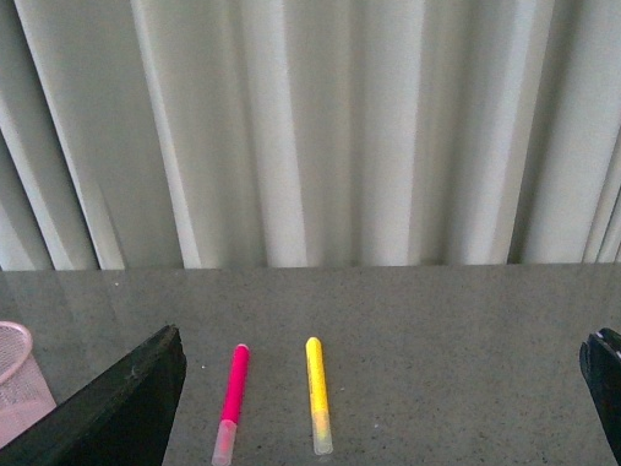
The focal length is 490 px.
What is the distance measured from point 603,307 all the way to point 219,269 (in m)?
0.488

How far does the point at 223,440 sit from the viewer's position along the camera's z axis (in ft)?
1.362

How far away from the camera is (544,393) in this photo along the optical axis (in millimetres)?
451

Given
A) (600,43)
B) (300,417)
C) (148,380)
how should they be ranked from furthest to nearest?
(600,43) → (300,417) → (148,380)

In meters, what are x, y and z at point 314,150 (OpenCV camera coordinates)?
(0.005, -0.103, 0.610)

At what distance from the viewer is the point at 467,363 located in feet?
1.612

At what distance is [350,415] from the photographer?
44.1 centimetres

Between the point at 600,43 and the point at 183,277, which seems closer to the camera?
the point at 600,43

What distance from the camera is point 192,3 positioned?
0.539 meters

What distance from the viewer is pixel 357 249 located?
72.9 centimetres

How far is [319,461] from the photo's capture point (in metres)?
0.401

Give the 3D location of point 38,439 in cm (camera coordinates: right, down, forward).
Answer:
(-3.8, 2.9, 6.9)

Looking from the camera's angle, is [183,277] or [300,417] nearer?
[300,417]

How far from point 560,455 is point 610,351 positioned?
0.377 m

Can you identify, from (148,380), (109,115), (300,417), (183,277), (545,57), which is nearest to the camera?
(148,380)

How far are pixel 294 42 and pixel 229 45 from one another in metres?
0.104

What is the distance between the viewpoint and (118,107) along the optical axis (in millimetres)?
610

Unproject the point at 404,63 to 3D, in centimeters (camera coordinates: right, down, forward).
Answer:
(10.4, -18.7, 53.1)

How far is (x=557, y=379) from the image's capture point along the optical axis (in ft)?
1.524

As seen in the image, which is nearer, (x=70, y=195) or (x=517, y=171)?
(x=517, y=171)

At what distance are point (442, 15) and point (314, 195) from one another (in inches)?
10.36

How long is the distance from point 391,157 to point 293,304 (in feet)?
0.715

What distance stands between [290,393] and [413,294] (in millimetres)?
213
